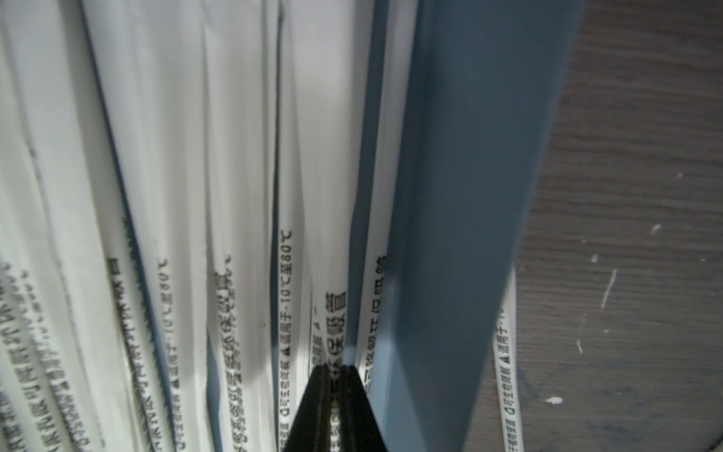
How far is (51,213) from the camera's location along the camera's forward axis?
0.223 ft

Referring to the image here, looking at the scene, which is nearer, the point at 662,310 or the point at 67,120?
the point at 67,120

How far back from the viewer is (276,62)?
2.56 inches

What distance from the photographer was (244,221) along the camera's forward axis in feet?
0.255

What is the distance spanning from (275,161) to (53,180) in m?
0.058

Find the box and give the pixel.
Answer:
(471,189)

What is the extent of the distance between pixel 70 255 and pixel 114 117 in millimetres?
40

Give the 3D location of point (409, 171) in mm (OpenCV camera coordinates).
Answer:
(14, -15, 80)

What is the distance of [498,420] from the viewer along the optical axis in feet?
0.434

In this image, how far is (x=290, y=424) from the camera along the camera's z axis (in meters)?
0.066

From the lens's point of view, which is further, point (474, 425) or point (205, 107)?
point (474, 425)

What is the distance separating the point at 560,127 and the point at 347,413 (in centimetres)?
9.7

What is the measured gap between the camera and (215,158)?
0.232 ft

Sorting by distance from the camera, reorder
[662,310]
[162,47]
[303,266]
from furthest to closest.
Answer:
[662,310] → [303,266] → [162,47]

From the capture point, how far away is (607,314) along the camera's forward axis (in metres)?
0.114

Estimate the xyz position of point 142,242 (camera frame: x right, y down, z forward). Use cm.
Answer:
(-6.6, 0.5, 7.7)

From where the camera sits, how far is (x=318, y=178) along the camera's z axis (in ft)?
0.243

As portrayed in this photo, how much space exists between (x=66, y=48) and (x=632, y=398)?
9.17 inches
